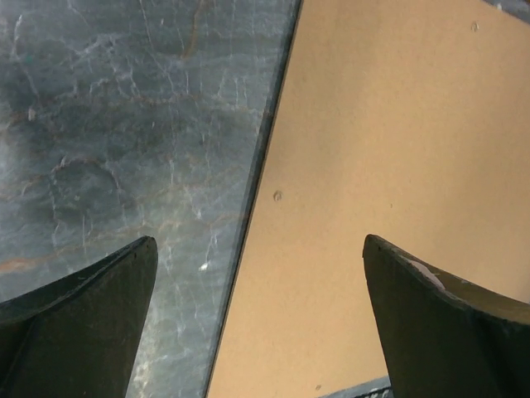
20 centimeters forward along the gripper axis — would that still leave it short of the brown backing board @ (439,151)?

No

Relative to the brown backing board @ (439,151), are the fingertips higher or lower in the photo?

Lower.

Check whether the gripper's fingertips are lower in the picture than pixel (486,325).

No.

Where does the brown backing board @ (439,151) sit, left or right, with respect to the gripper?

Right.

